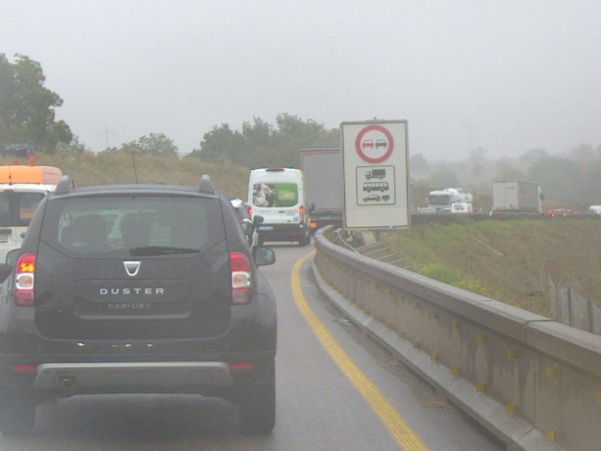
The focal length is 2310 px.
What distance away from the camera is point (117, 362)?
14.1 m

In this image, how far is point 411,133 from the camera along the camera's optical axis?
141 feet

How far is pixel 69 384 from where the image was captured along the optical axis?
14.0m

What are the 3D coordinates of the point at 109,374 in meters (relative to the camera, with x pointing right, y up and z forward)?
(-1.16, -0.89, 13.93)

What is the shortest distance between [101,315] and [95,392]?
1.97ft

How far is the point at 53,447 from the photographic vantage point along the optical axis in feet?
45.8

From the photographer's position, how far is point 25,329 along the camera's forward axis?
1404 centimetres

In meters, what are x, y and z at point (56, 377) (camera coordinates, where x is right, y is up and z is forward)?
(-1.48, -0.91, 13.95)

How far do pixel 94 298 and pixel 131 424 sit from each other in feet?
2.59

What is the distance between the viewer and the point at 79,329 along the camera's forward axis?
13975 millimetres

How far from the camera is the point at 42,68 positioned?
45.6 feet

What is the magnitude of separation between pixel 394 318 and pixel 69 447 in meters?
10.3

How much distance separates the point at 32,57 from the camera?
13929mm

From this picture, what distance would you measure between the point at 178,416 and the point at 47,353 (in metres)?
0.88

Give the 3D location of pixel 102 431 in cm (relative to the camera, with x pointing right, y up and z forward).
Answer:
(-120, -125, 1399)

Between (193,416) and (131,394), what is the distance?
40cm

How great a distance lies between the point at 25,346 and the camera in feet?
46.0

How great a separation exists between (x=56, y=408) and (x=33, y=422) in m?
0.17
